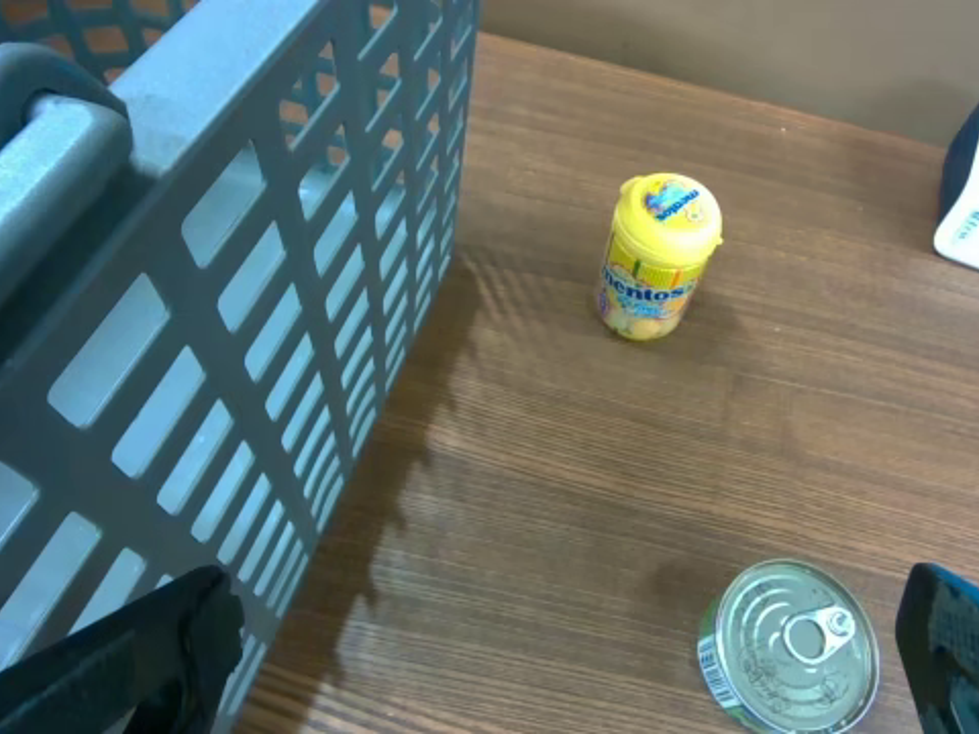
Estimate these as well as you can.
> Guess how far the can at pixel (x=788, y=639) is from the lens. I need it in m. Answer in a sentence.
In this image, the depth of the can at pixel (x=788, y=639) is roughly 0.296 meters.
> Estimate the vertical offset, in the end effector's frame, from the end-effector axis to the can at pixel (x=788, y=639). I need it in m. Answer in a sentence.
In the tool frame, the up-or-down offset from the tool line to the can at pixel (x=788, y=639) is 0.167 meters down.
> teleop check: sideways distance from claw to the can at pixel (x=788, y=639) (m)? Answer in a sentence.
The lateral move that lines the hand up with the can at pixel (x=788, y=639) is 0.099 meters to the right.
